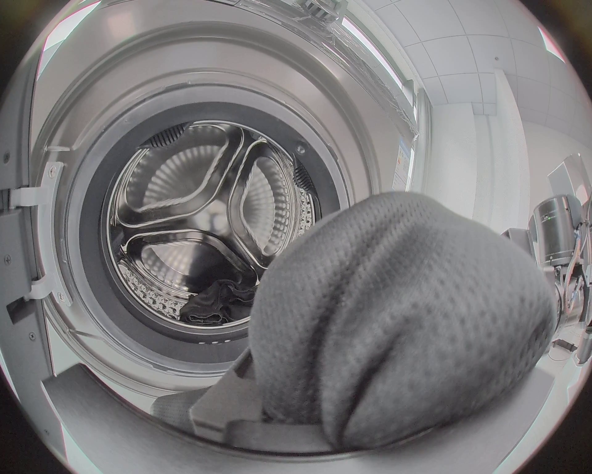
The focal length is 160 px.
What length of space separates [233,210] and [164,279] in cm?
26.5

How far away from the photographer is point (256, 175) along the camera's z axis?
0.424 m

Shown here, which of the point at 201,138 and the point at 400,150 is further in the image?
the point at 201,138

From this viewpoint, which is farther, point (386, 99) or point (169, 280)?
point (169, 280)

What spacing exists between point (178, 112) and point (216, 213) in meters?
0.303

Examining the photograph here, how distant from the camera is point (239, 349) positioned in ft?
0.658

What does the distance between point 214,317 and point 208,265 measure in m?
0.210

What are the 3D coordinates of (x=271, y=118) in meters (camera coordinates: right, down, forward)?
(-0.023, -0.110, 0.127)

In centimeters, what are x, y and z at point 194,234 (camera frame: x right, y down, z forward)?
(-25.4, -0.4, 35.9)

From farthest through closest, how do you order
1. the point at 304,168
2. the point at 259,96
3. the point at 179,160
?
1. the point at 179,160
2. the point at 304,168
3. the point at 259,96

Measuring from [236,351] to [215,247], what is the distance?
0.900ft

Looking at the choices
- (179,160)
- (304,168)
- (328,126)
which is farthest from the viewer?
(179,160)

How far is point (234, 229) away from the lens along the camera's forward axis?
41.0 cm

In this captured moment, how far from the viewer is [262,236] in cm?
47.8

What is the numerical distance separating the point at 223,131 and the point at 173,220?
0.257 meters

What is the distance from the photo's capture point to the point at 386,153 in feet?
0.712

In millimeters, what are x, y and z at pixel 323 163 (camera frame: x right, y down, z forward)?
(30, -80, 166)

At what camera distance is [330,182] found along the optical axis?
0.593 feet

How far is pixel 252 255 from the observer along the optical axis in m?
0.462

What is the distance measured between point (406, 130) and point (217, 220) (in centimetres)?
46.8

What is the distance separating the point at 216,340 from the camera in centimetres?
20.4

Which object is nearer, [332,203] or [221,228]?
[332,203]

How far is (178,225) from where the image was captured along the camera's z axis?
333mm
